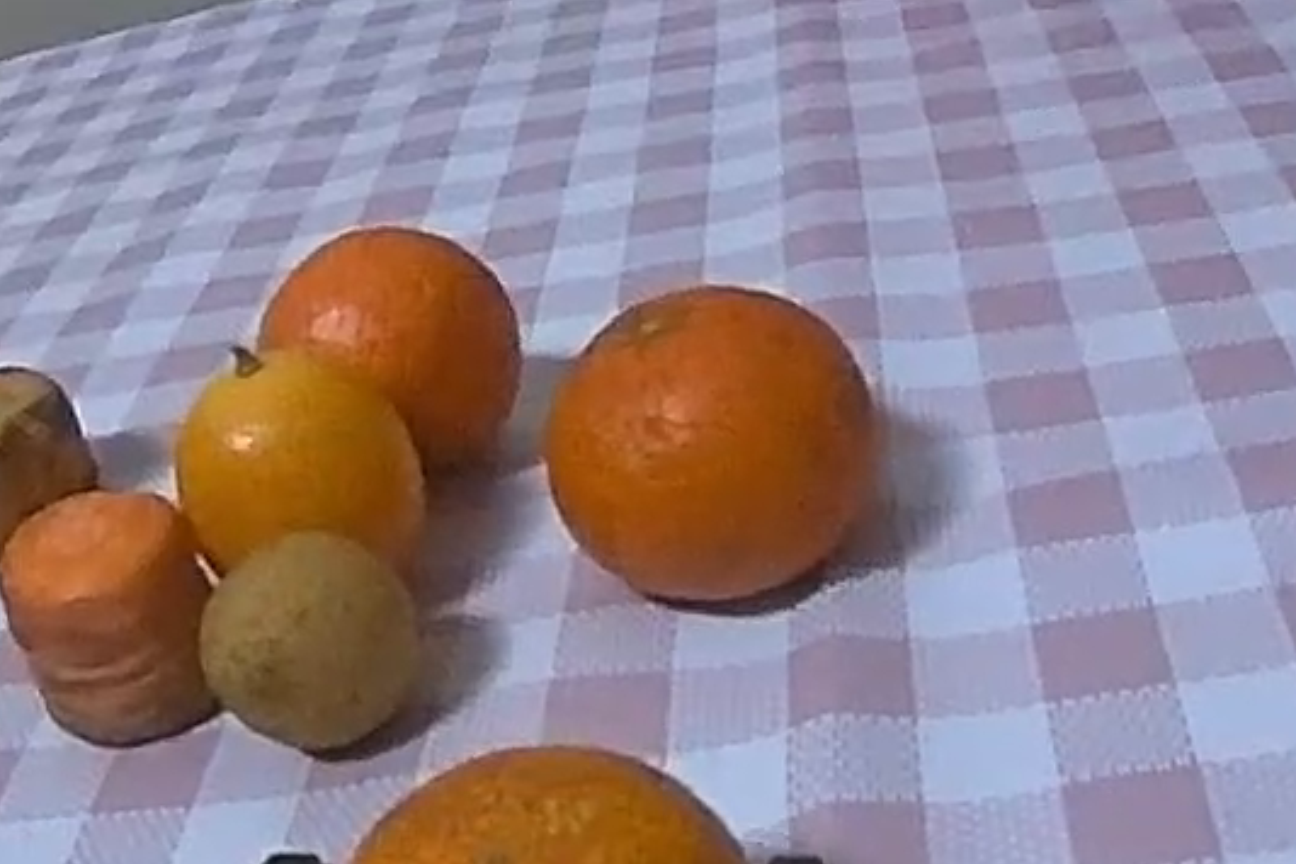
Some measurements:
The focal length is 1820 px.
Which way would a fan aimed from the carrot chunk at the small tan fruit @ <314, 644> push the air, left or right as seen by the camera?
right
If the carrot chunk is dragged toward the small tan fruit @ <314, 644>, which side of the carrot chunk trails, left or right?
left
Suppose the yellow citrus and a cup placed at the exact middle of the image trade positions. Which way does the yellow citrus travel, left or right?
right
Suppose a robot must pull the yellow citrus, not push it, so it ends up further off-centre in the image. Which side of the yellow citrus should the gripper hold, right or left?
left
